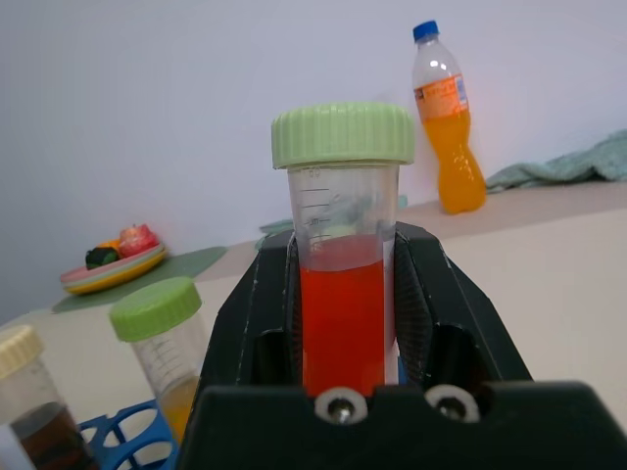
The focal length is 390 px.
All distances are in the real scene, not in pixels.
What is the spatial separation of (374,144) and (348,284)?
0.03 metres

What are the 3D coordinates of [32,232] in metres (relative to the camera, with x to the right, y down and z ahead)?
(-0.655, -0.007, 0.901)

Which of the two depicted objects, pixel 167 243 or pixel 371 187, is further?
pixel 167 243

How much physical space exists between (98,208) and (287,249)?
863mm

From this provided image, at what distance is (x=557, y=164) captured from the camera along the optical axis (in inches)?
20.20

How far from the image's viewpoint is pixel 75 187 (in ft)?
2.69

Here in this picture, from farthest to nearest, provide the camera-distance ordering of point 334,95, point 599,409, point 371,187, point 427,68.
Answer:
point 334,95, point 427,68, point 371,187, point 599,409

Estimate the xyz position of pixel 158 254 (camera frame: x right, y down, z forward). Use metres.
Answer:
(-0.294, 0.036, 0.746)

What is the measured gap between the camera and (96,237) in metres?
0.85

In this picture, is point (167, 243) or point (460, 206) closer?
point (460, 206)

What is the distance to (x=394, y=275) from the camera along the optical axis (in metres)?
0.09

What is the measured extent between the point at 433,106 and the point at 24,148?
848 mm

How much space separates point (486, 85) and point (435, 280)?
56.8 cm

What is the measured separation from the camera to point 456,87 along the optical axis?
1.591ft

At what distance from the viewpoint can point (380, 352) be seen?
92 millimetres

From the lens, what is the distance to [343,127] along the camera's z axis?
2.93 inches

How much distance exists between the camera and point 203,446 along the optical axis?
0.172 ft

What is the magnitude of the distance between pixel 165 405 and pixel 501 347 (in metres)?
0.14

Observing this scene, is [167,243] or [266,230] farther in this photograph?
[167,243]

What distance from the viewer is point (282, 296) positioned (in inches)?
2.87

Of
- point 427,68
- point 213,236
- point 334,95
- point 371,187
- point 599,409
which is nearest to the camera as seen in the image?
point 599,409

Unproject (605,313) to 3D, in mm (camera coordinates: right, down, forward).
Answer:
(186, 49, 241)

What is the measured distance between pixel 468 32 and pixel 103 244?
75.9cm
